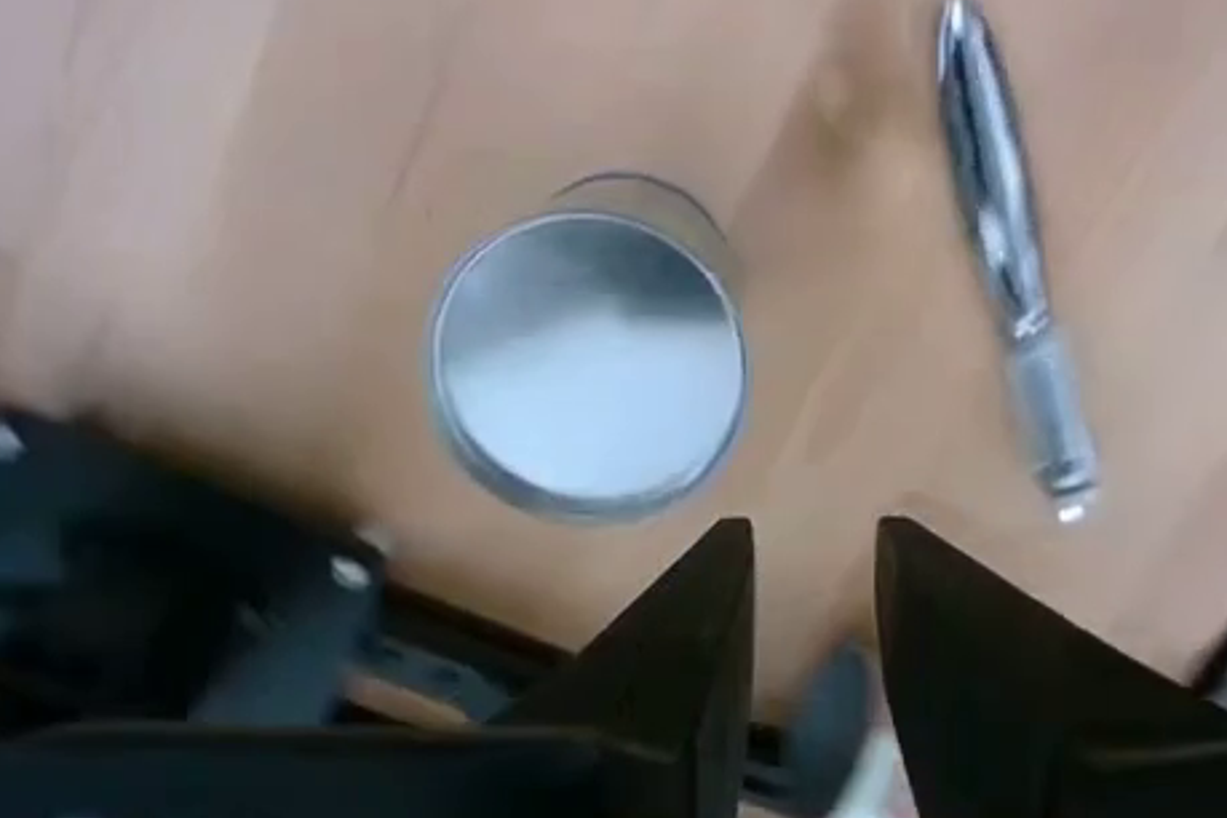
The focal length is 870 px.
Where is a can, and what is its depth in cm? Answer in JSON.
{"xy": [589, 335], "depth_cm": 17.8}
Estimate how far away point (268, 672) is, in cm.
27.7
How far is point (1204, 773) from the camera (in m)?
0.043
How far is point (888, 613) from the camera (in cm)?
9.5
